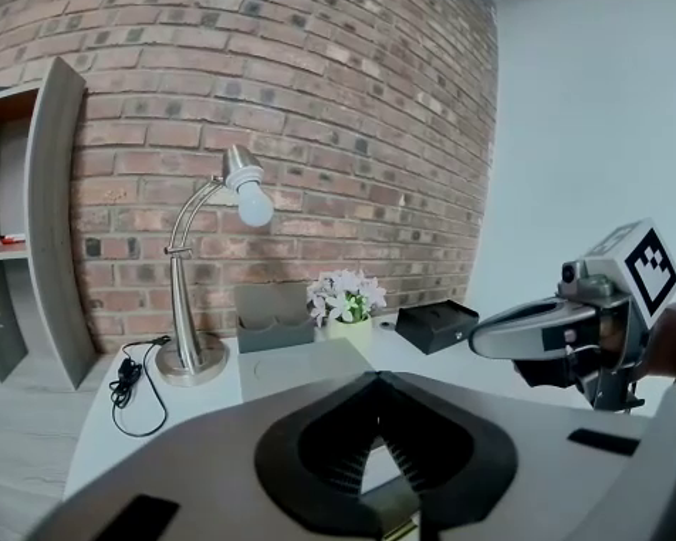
<question>Need to know the nearer one: point column 536, row 267 or point column 307, row 327. Answer in a sentence.</question>
<answer>Point column 307, row 327 is in front.</answer>
<question>Which would the camera see as farther away: point column 260, row 297 or point column 372, row 176? Tell me briefly.</question>
<answer>point column 372, row 176</answer>
<question>How far does the camera sit from point column 381, row 223, in mm? Answer in a sentence.</question>
<answer>That's 633 millimeters.</answer>
<question>How much farther into the scene does point column 402, row 321 lie than point column 333, row 369, in mm? Tell me briefly.</question>
<answer>Around 215 millimeters deeper.</answer>
